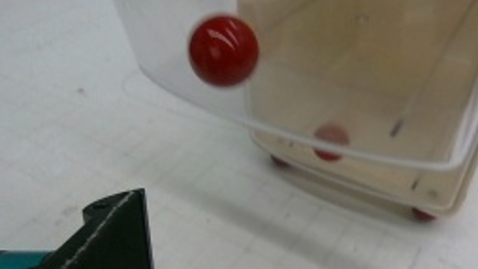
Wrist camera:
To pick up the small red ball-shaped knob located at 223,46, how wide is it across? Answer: 1.7 centimeters.
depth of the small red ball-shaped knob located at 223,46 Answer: 9.5 centimeters.
